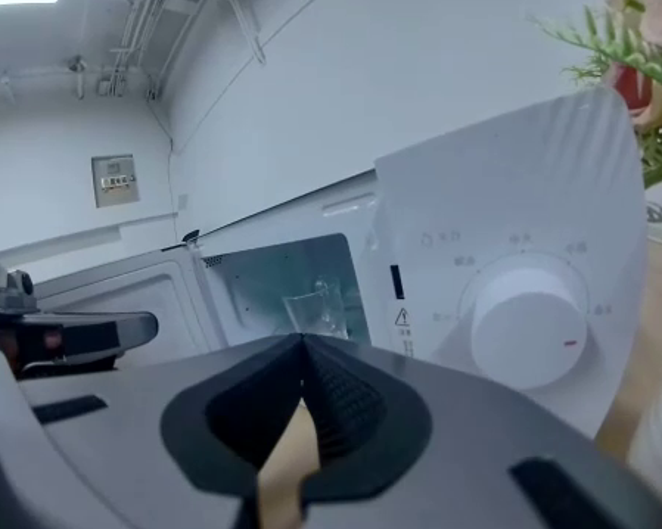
Input: From where this photo was taken, how far away is pixel (367, 246) (cm)? Tell me briefly.
Output: 13.9 cm from the camera.
Input: From where this photo was taken, how far away is pixel (162, 308) (cm)? Tell me briefly.
Output: 29.8 cm from the camera.
Input: From where this photo was taken, how far away is pixel (241, 227) (cm)? Tell me briefly.
Output: 22.2 cm from the camera.
Input: From where this photo was taken, how far away is pixel (447, 106) (cm)? Tell me briefly.
Output: 67.2 cm from the camera.
Input: From where this photo was taken, how far away is pixel (227, 164) (cm)? Tell me briefly.
Output: 148.1 cm from the camera.
Input: From where this photo was taken, how far away is pixel (100, 223) (cm)? Tell me briefly.
Output: 154.9 cm from the camera.
Input: distance from pixel (447, 106) to pixel (162, 308) (cm)? Tell me briefly.
Output: Around 104.0 cm.
Input: Please estimate how far pixel (227, 164) lies from pixel (367, 246). Report lengths in cm. Answer in a sentence.
Output: It comes to 174.1 cm.
